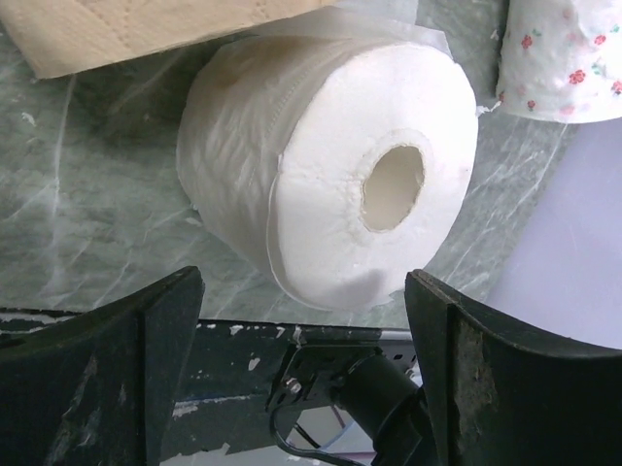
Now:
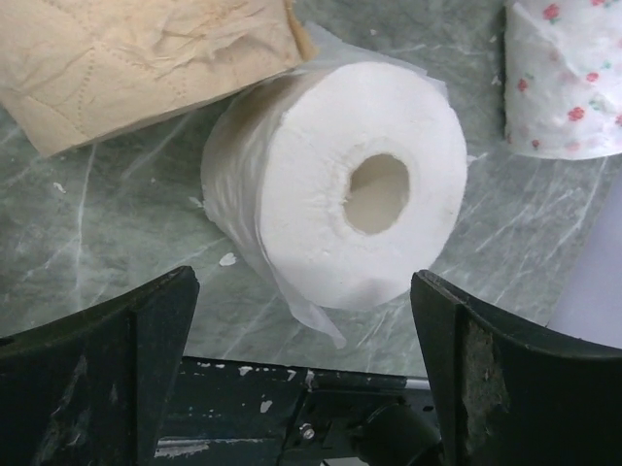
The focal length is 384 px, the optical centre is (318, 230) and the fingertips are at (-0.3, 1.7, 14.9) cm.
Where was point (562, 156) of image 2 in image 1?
[554, 119]
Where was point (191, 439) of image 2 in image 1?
[180, 401]
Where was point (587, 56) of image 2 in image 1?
[600, 17]
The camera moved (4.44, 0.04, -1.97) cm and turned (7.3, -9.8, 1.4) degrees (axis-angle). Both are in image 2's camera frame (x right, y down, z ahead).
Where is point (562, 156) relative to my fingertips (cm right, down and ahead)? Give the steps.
Same point in image 1: (554, 119)
Lens distortion: small
Corrected for the turn = (554, 119) rotated by (-7.3, 9.8, -1.4) degrees = (644, 153)
Shift in x = 644 - 562 = 82 px
Pixels from centre = 644 - 318 = 326 px
Depth = (focal length · move right - pixels from centre · move ahead) / shift = (384 · 4.44 - 326 · (-1.97)) / 82 = (1704.96 - (-642.22)) / 82 = 2347.18 / 82 = 28.6 cm
Right of the camera ≈ 18.5 cm
Down from the camera ≈ -5.5 cm
Offset = (right, down, depth) - fingertips = (18.5, -5.5, 28.6) - (-0.3, 1.7, 14.9) = (18.8, -7.2, 13.7) cm
Would closing now pinch that exact spot? no
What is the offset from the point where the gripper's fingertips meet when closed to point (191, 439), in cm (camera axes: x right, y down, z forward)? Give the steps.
Same point in image 1: (180, 401)
Lens distortion: small
Corrected for the turn = (180, 401) rotated by (-7.3, 9.8, -1.4) degrees = (249, 457)
Shift in x = 249 - 191 = 58 px
Pixels from centre = 249 - 318 = -69 px
Depth = (focal length · move right - pixels from centre · move ahead) / shift = (384 · 4.44 - (-69) · (-1.97)) / 58 = (1704.96 - 135.93) / 58 = 1569.03 / 58 = 27.1 cm
Right of the camera ≈ -9.1 cm
Down from the camera ≈ 15.0 cm
Offset = (right, down, depth) - fingertips = (-9.1, 15.0, 27.1) - (-0.3, 1.7, 14.9) = (-8.8, 13.3, 12.2) cm
Would closing now pinch that exact spot? no
